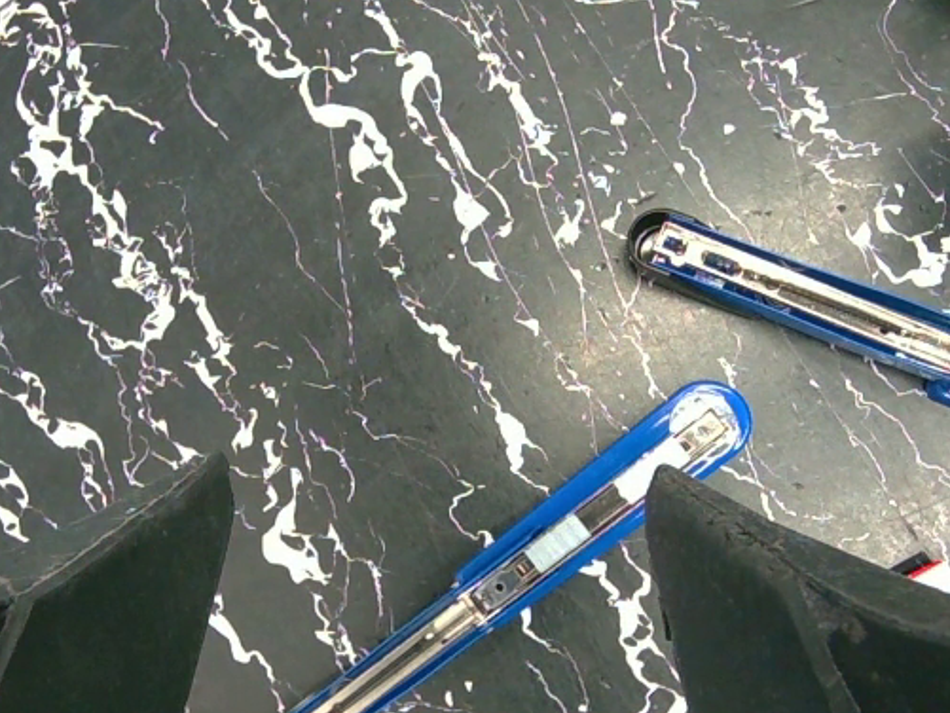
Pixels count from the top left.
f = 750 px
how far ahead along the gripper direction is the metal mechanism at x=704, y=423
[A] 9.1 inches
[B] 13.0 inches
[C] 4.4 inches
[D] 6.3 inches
C
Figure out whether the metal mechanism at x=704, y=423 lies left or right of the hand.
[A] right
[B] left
A
